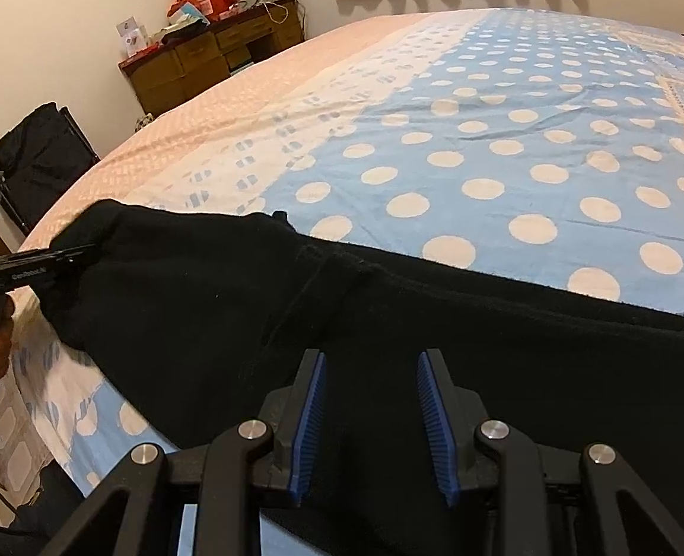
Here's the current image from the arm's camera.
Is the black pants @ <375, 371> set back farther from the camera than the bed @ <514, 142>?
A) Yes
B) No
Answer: B)
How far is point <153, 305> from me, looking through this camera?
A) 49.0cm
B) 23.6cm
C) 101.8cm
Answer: B)
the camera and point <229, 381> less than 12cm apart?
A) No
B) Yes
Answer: A)
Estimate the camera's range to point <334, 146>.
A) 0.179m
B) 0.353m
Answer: B)
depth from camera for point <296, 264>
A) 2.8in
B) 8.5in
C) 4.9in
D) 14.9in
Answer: B)
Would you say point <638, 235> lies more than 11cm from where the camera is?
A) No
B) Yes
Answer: B)
